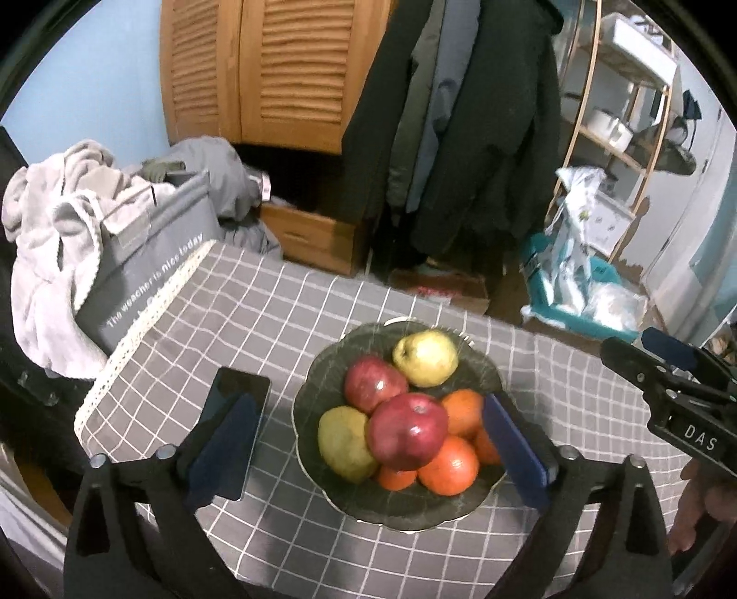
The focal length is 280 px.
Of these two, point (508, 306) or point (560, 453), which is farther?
point (508, 306)

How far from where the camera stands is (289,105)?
0.55 meters

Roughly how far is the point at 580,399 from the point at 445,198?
43.1 cm

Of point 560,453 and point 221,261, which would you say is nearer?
point 560,453

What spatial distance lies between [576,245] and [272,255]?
84.4 centimetres

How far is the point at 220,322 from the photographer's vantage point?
36.3cm

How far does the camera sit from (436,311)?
0.40m

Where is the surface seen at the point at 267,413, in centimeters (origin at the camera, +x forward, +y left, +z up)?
(30.5, 11.7, -12.1)

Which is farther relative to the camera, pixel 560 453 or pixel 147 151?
pixel 147 151

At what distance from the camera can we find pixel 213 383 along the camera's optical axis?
30.6 cm

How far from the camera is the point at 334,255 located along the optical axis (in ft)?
2.83

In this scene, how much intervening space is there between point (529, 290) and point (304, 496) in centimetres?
58.0

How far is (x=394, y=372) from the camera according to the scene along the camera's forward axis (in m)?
0.29

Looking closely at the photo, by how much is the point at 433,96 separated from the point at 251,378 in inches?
21.16

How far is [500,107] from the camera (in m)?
0.36

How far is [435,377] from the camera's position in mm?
297

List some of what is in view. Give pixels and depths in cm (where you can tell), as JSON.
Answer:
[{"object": "greenish pear", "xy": [346, 442], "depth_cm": 24.2}, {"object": "grey fabric bin", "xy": [152, 267], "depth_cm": 34.8}, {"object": "shelf", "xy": [610, 149]}, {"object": "red apple", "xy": [408, 431], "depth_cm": 21.3}, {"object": "black phone", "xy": [240, 392]}, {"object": "grey checked tablecloth", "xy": [240, 314], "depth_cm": 37.8}]

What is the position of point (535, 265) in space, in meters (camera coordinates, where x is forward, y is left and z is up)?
(0.553, -0.384, 0.103)
